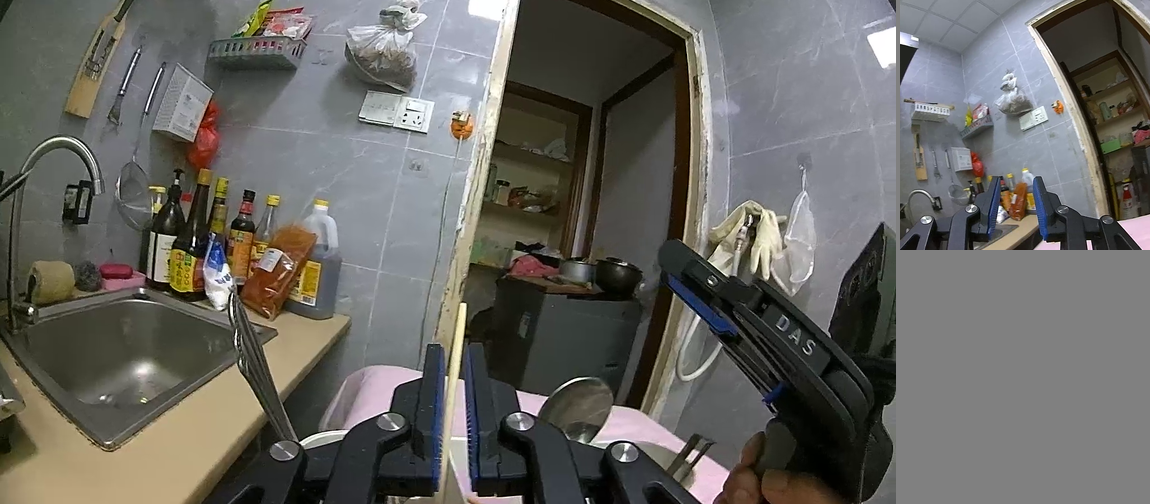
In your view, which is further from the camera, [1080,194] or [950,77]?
[950,77]

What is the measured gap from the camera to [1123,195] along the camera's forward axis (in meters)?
1.219

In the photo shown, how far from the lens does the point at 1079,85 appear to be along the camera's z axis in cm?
208.1

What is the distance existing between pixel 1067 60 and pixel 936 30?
167.8cm

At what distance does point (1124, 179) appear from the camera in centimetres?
147.5

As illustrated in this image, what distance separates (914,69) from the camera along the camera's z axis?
88.3cm

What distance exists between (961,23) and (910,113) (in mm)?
947

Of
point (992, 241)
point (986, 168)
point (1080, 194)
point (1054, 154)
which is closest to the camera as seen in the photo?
point (992, 241)

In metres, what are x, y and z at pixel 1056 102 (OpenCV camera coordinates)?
(0.163, -0.121, 0.774)

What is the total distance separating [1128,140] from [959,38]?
2225mm

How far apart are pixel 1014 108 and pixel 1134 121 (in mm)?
1671

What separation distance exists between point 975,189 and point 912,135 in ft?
1.712

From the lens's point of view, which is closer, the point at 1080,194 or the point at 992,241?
the point at 992,241

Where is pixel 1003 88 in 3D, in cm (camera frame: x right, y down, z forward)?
(-12.6, -22.4, 88.5)

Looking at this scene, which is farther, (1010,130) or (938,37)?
(938,37)

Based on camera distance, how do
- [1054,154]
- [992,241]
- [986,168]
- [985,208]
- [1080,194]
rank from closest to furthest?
1. [985,208]
2. [992,241]
3. [1080,194]
4. [1054,154]
5. [986,168]

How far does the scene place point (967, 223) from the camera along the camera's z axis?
5.8cm

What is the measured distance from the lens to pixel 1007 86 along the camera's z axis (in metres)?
0.874

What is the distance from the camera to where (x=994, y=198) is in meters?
0.085

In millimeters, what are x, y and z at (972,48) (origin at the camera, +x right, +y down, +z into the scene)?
(-507, -780, 1308)

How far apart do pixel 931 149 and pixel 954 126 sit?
272 millimetres

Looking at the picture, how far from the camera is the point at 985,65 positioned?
1151mm

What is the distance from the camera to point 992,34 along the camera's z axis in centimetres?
116.6
